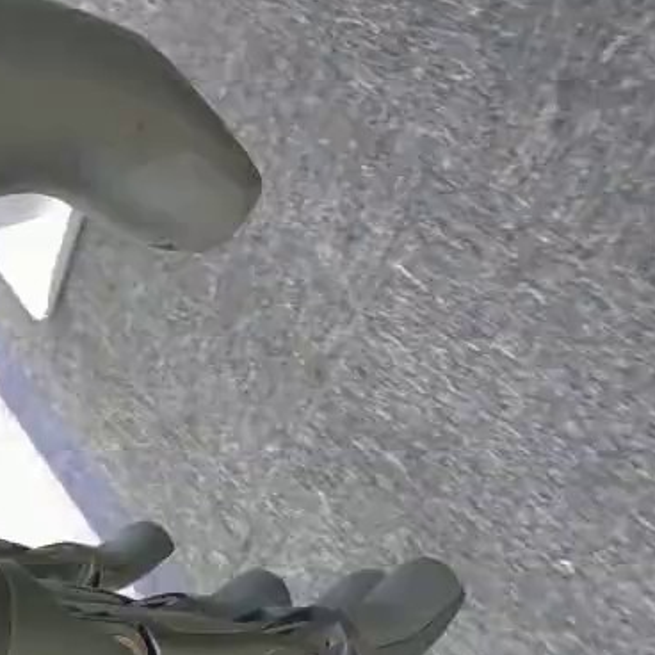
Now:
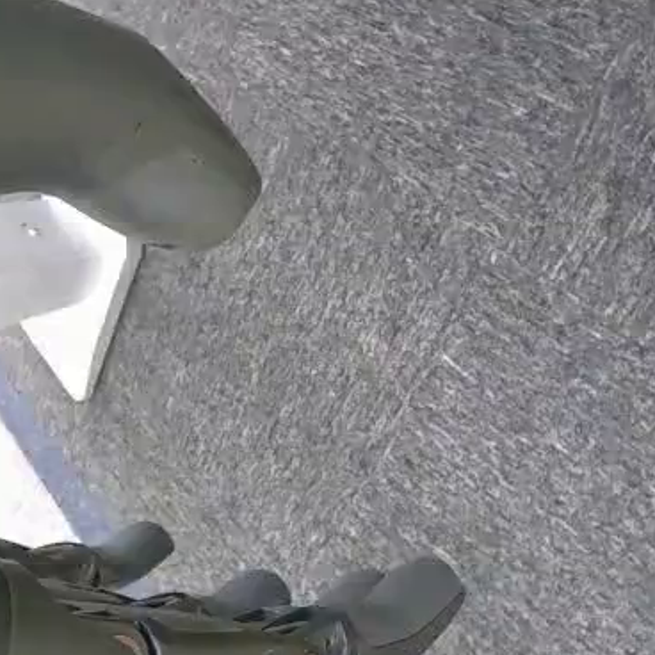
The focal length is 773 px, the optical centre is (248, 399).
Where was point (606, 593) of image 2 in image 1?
[546, 492]
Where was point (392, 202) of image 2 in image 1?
[348, 107]
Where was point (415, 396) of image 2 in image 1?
[368, 304]
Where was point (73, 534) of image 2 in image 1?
[40, 458]
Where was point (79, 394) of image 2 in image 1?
[39, 313]
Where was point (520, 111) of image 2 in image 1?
[475, 10]
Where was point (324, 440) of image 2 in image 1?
[280, 352]
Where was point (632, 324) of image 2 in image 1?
[578, 228]
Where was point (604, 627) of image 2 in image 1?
[543, 524]
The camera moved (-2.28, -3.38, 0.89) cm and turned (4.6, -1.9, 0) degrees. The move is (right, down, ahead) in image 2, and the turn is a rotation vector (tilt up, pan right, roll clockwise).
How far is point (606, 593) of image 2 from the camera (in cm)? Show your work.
Same point in image 1: (546, 492)
Lens distortion: small
With the camera's turn undone = (546, 492) rotated by (-4.6, 1.9, 0) degrees = (580, 557)
Parallax in y = 557 − 593 = -36 px
Pixels from centre = 557 − 399 = 158 px
Depth = (focal length × move down − pixels from centre × move ahead) / parallax = (773 × (-3.38) − 158 × 0.89) / (-36) = (-2612.74 − 140.62) / (-36) = -2753.36 / (-36) = 76.5 cm
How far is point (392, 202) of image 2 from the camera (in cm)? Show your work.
Same point in image 1: (348, 107)
Lens distortion: small
With the camera's turn undone = (348, 107) rotated by (-4.6, 1.9, 0) degrees = (371, 175)
Parallax in y = 175 − 202 = -27 px
Pixels from centre = 175 − 399 = -224 px
Depth = (focal length × move down − pixels from centre × move ahead) / parallax = (773 × (-3.38) − (-224) × 0.89) / (-27) = (-2612.74 − (-199.36)) / (-27) = -2413.38 / (-27) = 89.4 cm
